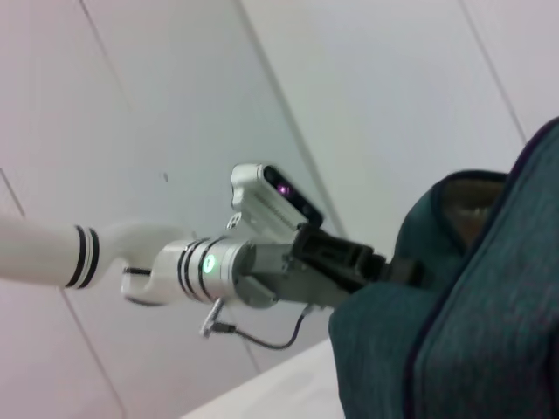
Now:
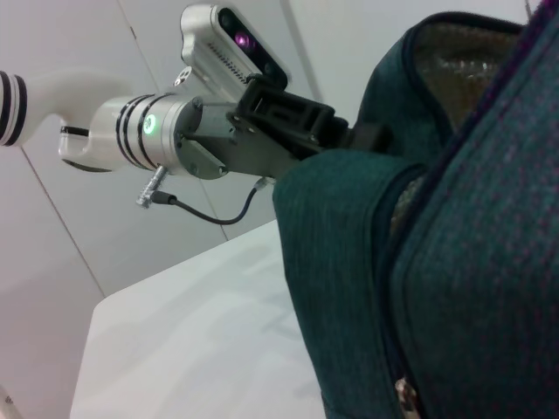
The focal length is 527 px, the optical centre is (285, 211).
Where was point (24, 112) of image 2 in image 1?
[96, 258]
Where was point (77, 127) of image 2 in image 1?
[139, 267]
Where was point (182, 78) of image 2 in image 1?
[234, 222]
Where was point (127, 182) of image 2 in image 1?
[158, 315]
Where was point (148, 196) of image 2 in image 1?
[209, 327]
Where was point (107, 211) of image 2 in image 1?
[139, 346]
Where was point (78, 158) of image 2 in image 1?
[139, 294]
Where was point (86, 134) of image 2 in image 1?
[148, 274]
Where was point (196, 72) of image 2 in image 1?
[244, 217]
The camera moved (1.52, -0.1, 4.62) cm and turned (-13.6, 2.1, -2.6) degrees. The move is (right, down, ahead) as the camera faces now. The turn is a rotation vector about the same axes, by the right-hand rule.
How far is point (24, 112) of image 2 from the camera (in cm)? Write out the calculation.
Same point in image 1: (96, 258)
Lens distortion: small
Without the rotation = (96, 258) rotated by (13.6, -2.1, 2.6) degrees = (73, 123)
Parallax in x = 73 - 24 = 49 px
Pixels from centre = 73 - 285 = -212 px
Depth = (focal length * move right - pixels from centre * move ahead) / parallax = (527 * 1.52 - (-212) * 4.62) / 49 = (801.04 - (-979.44)) / 49 = 1780.48 / 49 = 36.3 cm
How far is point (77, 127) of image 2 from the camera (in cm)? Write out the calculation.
Same point in image 1: (139, 267)
Lens distortion: small
Without the rotation = (139, 267) rotated by (13.6, -2.1, 2.6) degrees = (118, 134)
Parallax in x = 118 - 77 = 41 px
Pixels from centre = 118 - 285 = -167 px
Depth = (focal length * move right - pixels from centre * move ahead) / parallax = (527 * 1.52 - (-167) * 4.62) / 41 = (801.04 - (-771.54)) / 41 = 1572.58 / 41 = 38.4 cm
